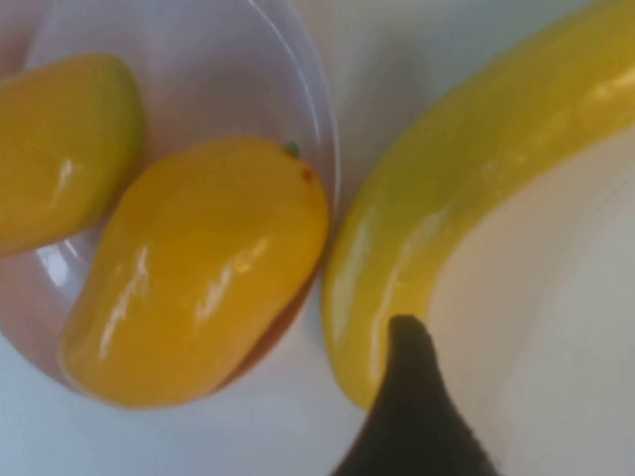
Question: Measuring horizontal pixel position from the image's left edge, is the mango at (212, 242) farther from that edge than the yellow banana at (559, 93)?
Answer: no

Question: To lose sight of the yellow banana as quickly as possible by panning, which way should the camera go, right or left?
Answer: left

Question: Should the operator aim the camera further left or right to frame the mango in the middle?
Answer: left

